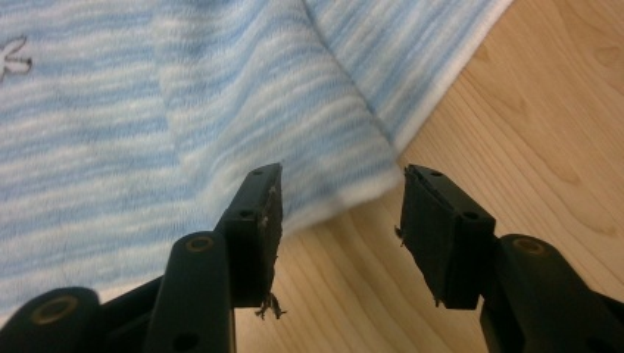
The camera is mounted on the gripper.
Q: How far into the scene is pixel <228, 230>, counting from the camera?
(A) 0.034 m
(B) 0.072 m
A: B
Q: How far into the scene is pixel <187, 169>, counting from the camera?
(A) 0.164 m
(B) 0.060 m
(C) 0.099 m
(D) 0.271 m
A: A
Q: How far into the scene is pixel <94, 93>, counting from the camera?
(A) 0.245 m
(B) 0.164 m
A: B
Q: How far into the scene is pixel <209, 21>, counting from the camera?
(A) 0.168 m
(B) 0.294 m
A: A
